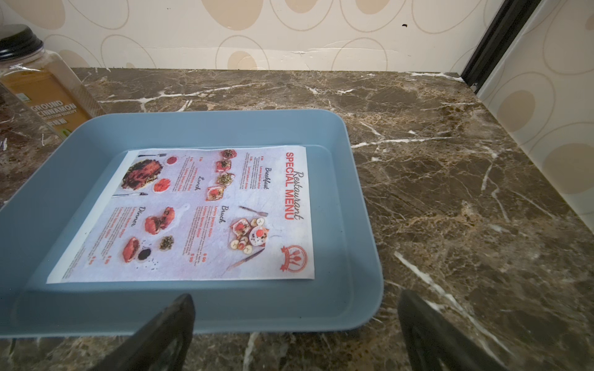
you need to point at the blue-grey tray at 225,128 - up or down in your camera picture?
(1) up (2) down
1
is the gripper right of the blue-grey tray at 225,128
(1) No (2) Yes
2
How far does the hand need to go straight ahead to be even with the blue-grey tray at 225,128?
(1) 9.9 cm (2) 29.0 cm (3) 16.9 cm
3
